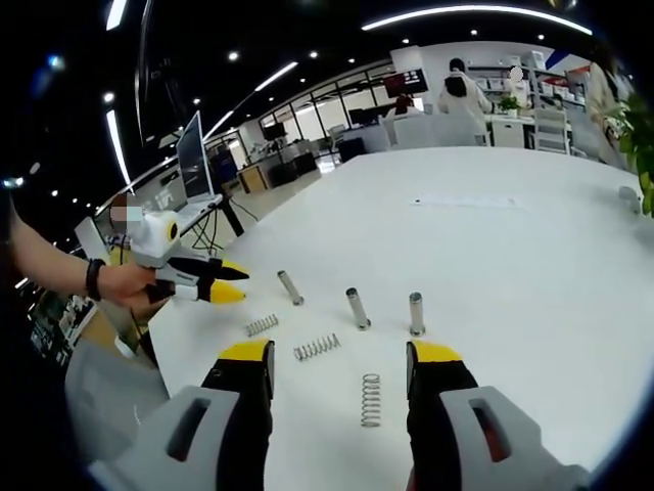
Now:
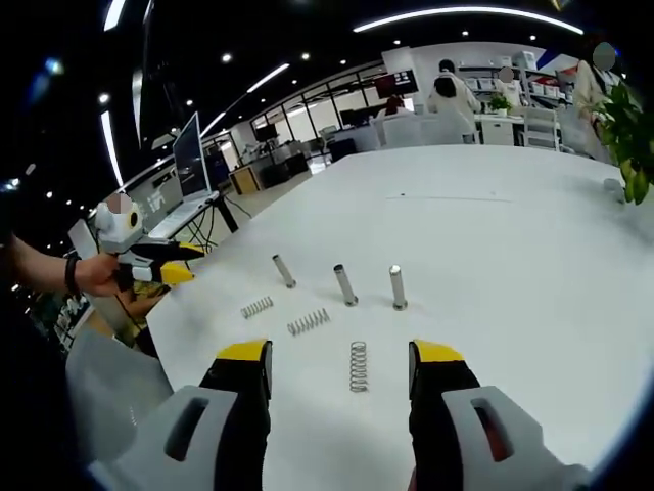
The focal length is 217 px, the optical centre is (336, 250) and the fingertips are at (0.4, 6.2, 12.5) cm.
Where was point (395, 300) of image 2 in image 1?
[412, 326]
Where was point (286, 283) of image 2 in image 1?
[293, 300]
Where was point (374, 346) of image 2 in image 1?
[388, 378]
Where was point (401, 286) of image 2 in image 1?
[420, 313]
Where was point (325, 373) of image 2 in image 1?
[334, 402]
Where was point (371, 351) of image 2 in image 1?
[385, 383]
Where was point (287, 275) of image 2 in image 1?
[294, 292]
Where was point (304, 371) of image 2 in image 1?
[311, 398]
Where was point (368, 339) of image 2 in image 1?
[381, 370]
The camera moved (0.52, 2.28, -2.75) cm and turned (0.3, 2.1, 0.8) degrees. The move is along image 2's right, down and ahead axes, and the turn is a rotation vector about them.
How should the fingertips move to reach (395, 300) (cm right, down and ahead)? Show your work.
In image 1: (412, 326)
Lens distortion: too large to triangulate
Estimated depth ≈ 23.4 cm
Right of the camera ≈ 6.7 cm
Down from the camera ≈ 5.7 cm
From the fingertips = (right, down, depth) − fingertips = (6.7, 5.7, 23.4) − (0.4, 6.2, 12.5) = (6.3, -0.5, 10.9) cm
Would closing now pinch that exact spot? no
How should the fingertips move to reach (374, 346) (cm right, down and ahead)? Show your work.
In image 1: (388, 378)
Lens distortion: too large to triangulate
Estimated depth ≈ 20.7 cm
Right of the camera ≈ 3.9 cm
Down from the camera ≈ 10.0 cm
From the fingertips = (right, down, depth) − fingertips = (3.9, 10.0, 20.7) − (0.4, 6.2, 12.5) = (3.5, 3.8, 8.2) cm
Would closing now pinch that exact spot? no
